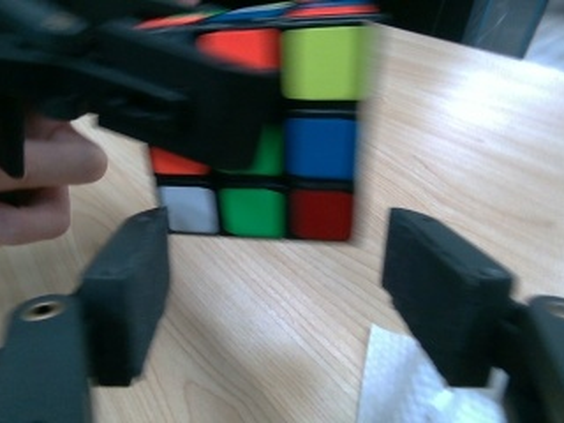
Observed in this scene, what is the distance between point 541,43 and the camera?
2.312 m

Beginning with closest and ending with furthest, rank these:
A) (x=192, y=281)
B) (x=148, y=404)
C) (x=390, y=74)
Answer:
(x=148, y=404), (x=192, y=281), (x=390, y=74)

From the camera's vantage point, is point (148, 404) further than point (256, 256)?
No

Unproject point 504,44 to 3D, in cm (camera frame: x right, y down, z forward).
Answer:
(87.0, -65.5, 158.5)

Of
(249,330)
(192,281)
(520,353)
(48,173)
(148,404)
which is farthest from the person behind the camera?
(192,281)

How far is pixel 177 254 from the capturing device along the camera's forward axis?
22.2cm

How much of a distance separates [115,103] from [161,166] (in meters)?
0.025

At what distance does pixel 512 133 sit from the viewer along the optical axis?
327mm

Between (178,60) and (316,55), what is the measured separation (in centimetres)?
2.9

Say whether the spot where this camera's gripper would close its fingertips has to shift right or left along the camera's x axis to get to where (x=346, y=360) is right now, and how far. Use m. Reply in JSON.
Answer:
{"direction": "right", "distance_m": 0.031}

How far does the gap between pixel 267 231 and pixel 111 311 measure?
50mm

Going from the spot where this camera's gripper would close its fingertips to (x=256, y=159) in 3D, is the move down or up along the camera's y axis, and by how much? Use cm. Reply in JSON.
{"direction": "up", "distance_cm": 1.8}

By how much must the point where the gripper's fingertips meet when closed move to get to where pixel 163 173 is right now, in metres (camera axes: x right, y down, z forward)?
(-0.031, -0.017, -0.010)

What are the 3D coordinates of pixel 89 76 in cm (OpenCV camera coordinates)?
(-4.1, -2.9, 7.8)

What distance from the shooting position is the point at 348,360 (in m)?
0.178

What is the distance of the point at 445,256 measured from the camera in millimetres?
76

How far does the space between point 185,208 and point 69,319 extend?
45mm

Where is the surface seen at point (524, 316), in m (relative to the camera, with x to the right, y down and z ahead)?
(0.039, 0.017, 0.066)

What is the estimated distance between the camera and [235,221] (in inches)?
4.24

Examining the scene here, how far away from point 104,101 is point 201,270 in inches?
5.73

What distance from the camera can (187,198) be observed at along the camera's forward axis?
102 mm

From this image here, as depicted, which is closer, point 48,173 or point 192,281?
point 48,173

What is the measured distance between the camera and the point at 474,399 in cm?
16.6

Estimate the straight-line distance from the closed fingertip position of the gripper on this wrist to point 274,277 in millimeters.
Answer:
103

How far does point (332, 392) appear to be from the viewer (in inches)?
6.56

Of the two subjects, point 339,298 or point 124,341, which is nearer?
point 124,341

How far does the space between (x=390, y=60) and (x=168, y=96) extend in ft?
1.387
